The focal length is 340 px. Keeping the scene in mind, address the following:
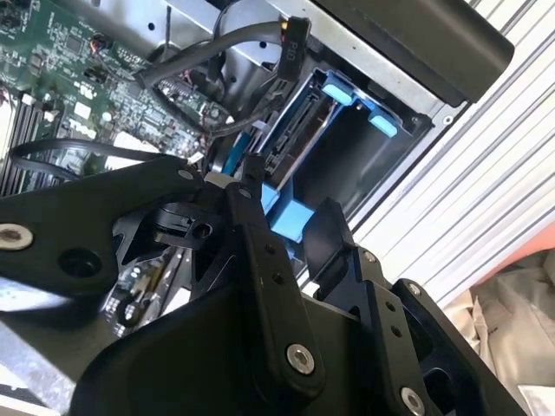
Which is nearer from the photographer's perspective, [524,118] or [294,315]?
[294,315]

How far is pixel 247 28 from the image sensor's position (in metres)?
0.139

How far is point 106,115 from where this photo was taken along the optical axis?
0.323m

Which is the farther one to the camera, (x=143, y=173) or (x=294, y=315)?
(x=143, y=173)

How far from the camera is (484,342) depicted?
539 millimetres

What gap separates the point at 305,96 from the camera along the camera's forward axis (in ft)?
0.619

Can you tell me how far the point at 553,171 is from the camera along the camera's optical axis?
0.367m

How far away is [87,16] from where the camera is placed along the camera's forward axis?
0.956 ft

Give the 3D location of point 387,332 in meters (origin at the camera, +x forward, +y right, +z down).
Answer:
(0.082, 0.027, 0.030)

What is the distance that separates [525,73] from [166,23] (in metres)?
0.331

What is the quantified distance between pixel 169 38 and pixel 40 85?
12.8cm

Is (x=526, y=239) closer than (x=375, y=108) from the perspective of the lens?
No

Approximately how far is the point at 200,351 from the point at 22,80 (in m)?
0.356

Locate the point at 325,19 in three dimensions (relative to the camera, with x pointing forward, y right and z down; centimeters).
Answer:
(15.1, 2.2, -8.3)

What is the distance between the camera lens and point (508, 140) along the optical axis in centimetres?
35.1

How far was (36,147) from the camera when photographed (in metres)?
0.191

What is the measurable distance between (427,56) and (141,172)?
13.8cm

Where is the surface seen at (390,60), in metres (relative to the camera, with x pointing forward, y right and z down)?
(0.160, 0.054, -0.069)

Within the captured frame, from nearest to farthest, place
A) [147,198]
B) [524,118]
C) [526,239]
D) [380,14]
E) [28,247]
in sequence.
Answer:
[28,247] → [147,198] → [380,14] → [524,118] → [526,239]

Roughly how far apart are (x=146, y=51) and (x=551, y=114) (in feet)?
1.287

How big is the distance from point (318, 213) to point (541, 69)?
308mm

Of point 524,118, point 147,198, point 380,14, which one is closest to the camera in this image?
point 147,198

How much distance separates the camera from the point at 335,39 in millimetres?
156
